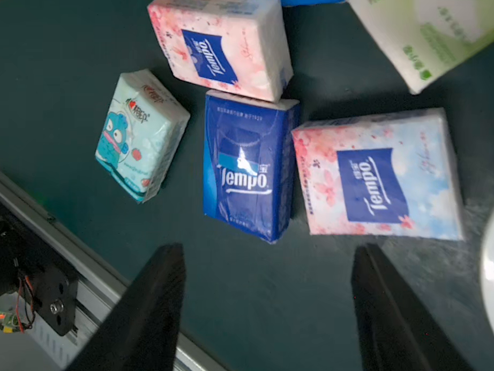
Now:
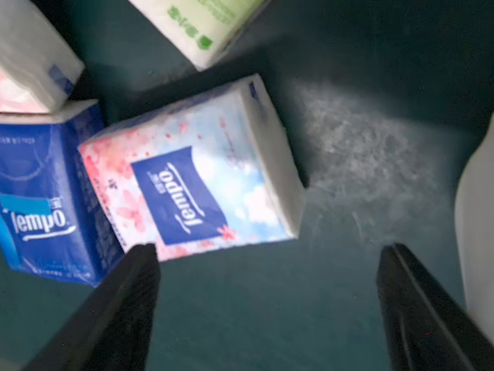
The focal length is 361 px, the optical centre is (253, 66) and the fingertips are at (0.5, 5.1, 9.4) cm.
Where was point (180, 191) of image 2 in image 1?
[374, 180]
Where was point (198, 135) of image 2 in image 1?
[400, 141]
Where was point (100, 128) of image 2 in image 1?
[301, 122]
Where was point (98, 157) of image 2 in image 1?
[309, 141]
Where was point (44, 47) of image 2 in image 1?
[282, 55]
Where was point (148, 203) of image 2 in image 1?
[343, 184]
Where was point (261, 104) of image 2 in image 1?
[444, 131]
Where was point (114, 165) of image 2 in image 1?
[321, 149]
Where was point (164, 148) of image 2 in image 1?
[368, 145]
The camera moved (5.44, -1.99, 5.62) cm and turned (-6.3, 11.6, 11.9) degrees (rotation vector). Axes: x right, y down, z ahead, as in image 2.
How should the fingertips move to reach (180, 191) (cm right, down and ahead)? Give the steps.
In image 1: (374, 180)
Lens distortion: small
With the camera's turn undone = (374, 180) rotated by (6.3, -11.6, -11.9) degrees = (311, 115)
Disparity in x = 311 - 180 = 131 px
Pixels from centre = 311 - 253 = 58 px
Depth = (focal length * move right - pixels from centre * move ahead) / disparity = (361 * 5.44 - 58 * 5.62) / 131 = (1963.84 - 325.96) / 131 = 1637.88 / 131 = 12.5 cm
Right of the camera: about -2.5 cm
Down from the camera: about 4.0 cm
From the fingertips = (right, down, depth) - fingertips = (-2.5, 4.0, 12.5) - (0.5, 5.1, 9.4) = (-3.0, -1.1, 3.1) cm
Is that point where the fingertips would close? no
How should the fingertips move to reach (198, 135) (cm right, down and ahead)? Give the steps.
In image 1: (400, 141)
Lens distortion: small
With the camera's turn undone = (400, 141) rotated by (6.3, -11.6, -11.9) degrees = (327, 75)
Disparity in x = 327 - 198 = 129 px
Pixels from centre = 327 - 253 = 74 px
Depth = (focal length * move right - pixels from centre * move ahead) / disparity = (361 * 5.44 - 74 * 5.62) / 129 = (1963.84 - 415.88) / 129 = 1547.96 / 129 = 12.0 cm
Right of the camera: about -1.8 cm
Down from the camera: about 2.1 cm
From the fingertips = (right, down, depth) - fingertips = (-1.8, 2.1, 12.0) - (0.5, 5.1, 9.4) = (-2.3, -3.0, 2.6) cm
Is that point where the fingertips would close? no
